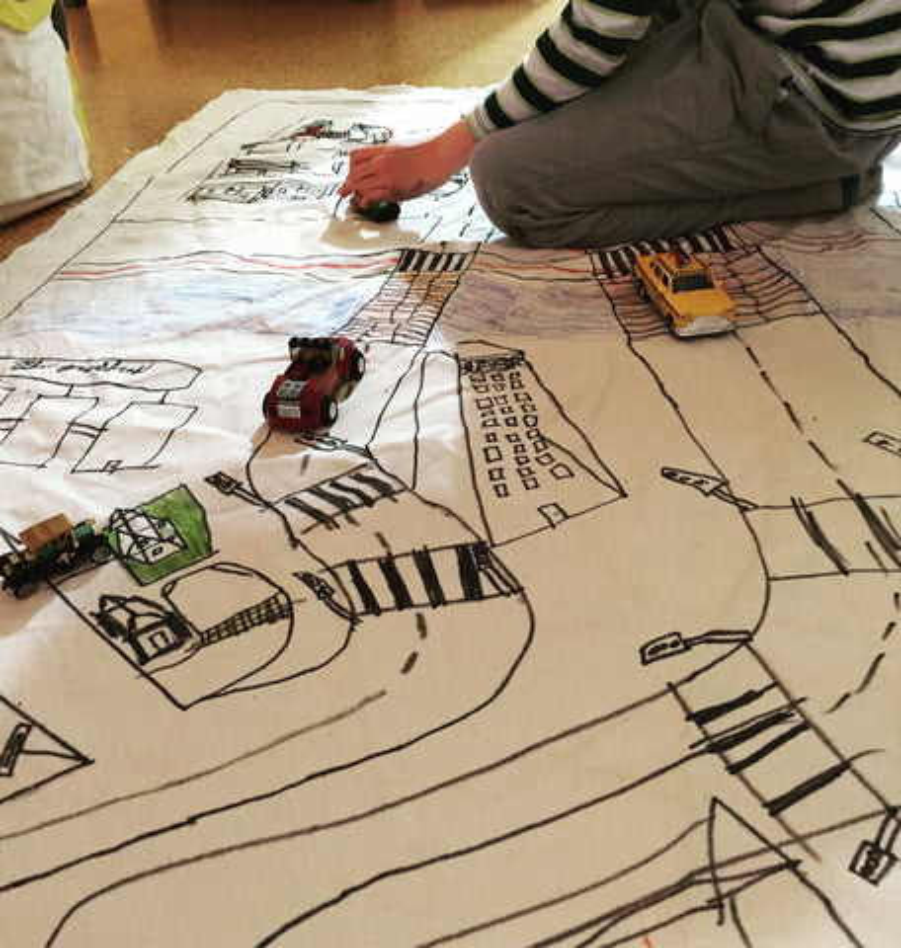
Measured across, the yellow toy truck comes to 5.0 cm.
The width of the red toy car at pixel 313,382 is 5.3 cm.
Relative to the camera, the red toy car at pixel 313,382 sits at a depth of 101.0 cm.
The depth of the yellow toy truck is 108.4 cm.
